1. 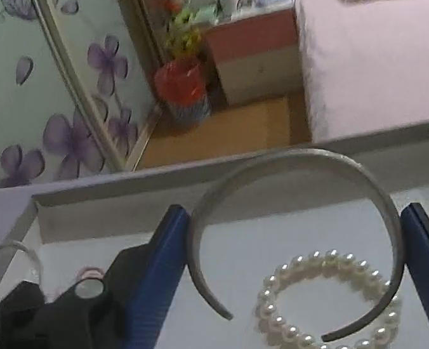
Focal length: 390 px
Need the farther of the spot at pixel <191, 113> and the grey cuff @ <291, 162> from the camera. The spot at pixel <191, 113> is further.
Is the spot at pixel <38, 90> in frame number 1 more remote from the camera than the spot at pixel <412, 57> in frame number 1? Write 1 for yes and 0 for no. 1
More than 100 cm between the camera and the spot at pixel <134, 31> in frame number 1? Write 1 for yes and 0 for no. 1
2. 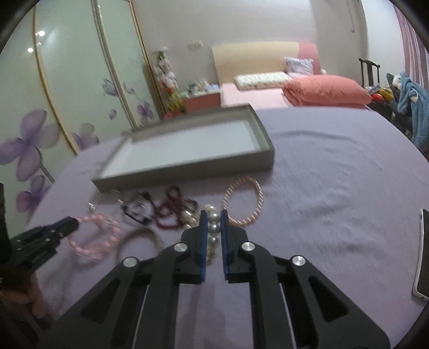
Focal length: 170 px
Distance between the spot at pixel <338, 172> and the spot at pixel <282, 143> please About 11.4 cm.
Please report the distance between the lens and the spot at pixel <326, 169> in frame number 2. Depth: 20.5 cm.
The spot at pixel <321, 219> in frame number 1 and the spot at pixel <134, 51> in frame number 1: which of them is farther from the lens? That's the spot at pixel <134, 51> in frame number 1.
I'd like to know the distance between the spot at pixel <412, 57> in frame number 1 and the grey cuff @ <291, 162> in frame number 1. Straight line: 103.2 cm.
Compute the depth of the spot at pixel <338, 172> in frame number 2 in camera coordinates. The depth is 19.4 cm.
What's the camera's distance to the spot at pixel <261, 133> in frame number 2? 27.9 cm from the camera.
